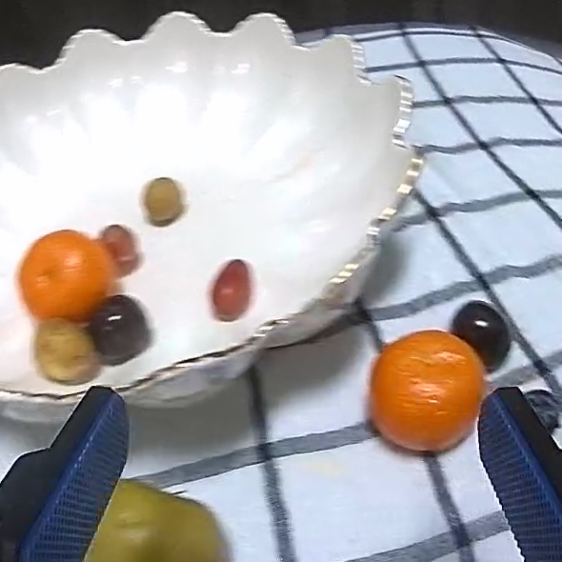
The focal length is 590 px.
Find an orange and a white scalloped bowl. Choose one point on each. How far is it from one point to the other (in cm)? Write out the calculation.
Orange: at (429, 374), depth ≈ 19.6 cm
White scalloped bowl: at (291, 159), depth ≈ 33.1 cm
Difference across the image ≈ 10.6 cm
Depth difference = 33.1 - 19.6 = 13.5 cm
Straight-line distance = √(difference across the image² + depth difference²) = √(10.6² + 13.5²) = 17.2 cm
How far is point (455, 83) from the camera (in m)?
0.393
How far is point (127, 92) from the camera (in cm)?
36.0
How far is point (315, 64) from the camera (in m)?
0.329
